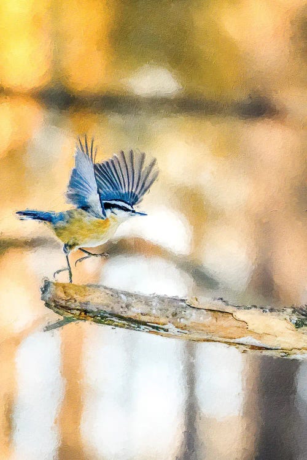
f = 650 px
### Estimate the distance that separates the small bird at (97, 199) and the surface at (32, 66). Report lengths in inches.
around 5.1 inches

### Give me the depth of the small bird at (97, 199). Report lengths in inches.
around 21.0 inches

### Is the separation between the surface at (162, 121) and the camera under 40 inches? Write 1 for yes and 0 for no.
1

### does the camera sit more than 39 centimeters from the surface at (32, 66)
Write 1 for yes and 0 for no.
1

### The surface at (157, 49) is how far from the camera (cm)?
around 55.4 centimeters

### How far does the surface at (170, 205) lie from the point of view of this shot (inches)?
around 21.3 inches

